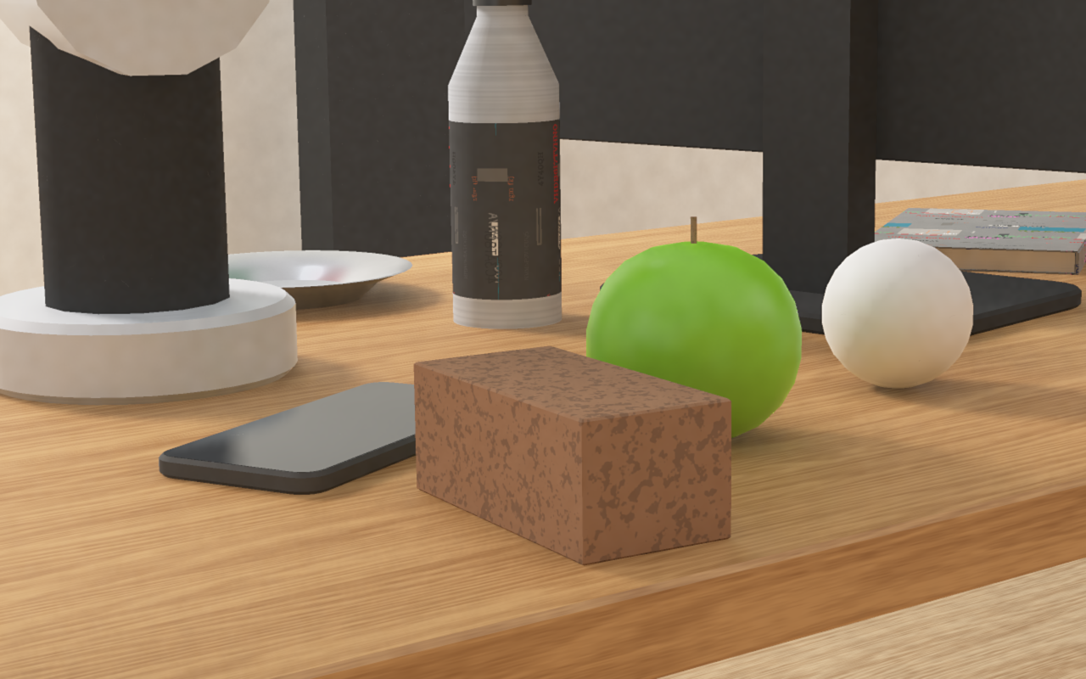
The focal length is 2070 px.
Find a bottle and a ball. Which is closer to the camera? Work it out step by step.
Bottle: pixel (505, 175), depth ≈ 104.0 cm
Ball: pixel (898, 313), depth ≈ 86.2 cm
Comparison: 86.2 < 104.0
Answer: ball
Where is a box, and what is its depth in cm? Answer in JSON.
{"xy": [574, 451], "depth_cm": 63.6}
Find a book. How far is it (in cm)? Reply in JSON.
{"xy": [997, 238], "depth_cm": 125.9}
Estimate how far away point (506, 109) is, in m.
1.034
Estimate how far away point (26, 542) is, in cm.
67.5
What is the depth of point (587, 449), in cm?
63.4
